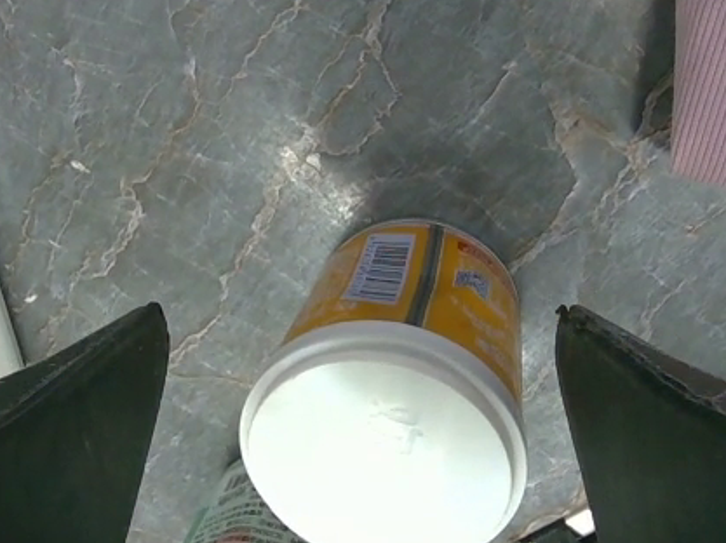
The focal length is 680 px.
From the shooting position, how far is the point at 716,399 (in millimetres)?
94

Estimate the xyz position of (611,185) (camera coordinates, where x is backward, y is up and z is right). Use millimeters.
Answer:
(-189, 24, 70)

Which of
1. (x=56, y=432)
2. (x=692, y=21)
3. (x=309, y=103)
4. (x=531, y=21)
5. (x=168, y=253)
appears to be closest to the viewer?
(x=56, y=432)

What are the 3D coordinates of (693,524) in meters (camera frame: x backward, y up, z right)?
(-0.089, -0.033, 0.043)

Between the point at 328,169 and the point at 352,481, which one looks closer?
the point at 352,481

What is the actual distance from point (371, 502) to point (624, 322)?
3.92 inches

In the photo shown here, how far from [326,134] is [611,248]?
90mm

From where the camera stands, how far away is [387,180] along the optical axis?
0.202m

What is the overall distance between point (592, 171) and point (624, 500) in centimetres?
10.3

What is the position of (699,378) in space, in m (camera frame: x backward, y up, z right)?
(-0.103, -0.016, 0.051)

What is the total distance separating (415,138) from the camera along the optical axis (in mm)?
195

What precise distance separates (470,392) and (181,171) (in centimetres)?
12.2

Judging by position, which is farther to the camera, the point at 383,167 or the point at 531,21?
the point at 383,167

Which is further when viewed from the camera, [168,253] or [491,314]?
[168,253]

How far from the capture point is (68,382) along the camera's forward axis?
0.103 m

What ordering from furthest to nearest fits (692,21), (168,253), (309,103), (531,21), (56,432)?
(168,253)
(309,103)
(531,21)
(692,21)
(56,432)

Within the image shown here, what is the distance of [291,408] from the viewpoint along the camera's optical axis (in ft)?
0.492

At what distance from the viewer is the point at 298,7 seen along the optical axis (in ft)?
0.607

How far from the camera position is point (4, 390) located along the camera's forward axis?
9.8 cm

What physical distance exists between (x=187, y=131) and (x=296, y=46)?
0.146 ft

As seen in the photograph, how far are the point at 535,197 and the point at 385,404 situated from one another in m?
0.084

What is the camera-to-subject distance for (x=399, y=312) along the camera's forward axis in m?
0.152

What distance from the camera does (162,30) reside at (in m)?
0.195
